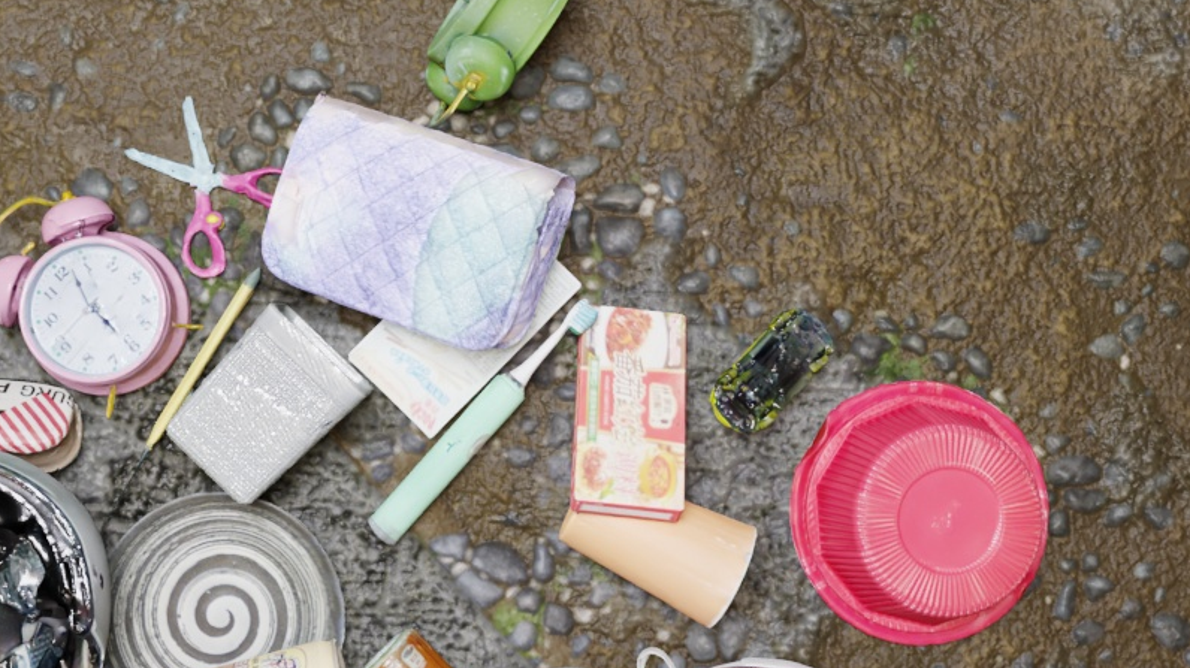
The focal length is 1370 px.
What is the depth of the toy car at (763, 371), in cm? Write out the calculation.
Edges: (821, 321), (721, 423)
True size across the line of sight ≈ 10.4 cm
Size in pixels = sqrt((821 - 721)^2 + (423 - 321)^2) = 143 px
Distance from the camera = focal length * true size / size in pixels = 1370 * 10.4 / 143 = 99.6 cm
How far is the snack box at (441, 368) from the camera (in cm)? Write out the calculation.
Edges: (559, 261), (406, 415)
True size across the line of sight ≈ 15.6 cm
Size in pixels = sqrt((559 - 406)^2 + (415 - 261)^2) = 217 px
Distance from the camera = focal length * true size / size in pixels = 1370 * 15.6 / 217 = 98.5 cm
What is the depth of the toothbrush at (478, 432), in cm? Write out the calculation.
Edges: (587, 301), (376, 535)
True size across the line of sight ≈ 22.4 cm
Size in pixels = sqrt((587 - 376)^2 + (535 - 301)^2) = 315 px
Distance from the camera = focal length * true size / size in pixels = 1370 * 22.4 / 315 = 97.4 cm
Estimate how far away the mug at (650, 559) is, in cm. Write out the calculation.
Edges: (568, 511), (736, 595)
True size across the line of sight ≈ 13.2 cm
Size in pixels = sqrt((736 - 568)^2 + (595 - 511)^2) = 188 px
Distance from the camera = focal length * true size / size in pixels = 1370 * 13.2 / 188 = 96.2 cm
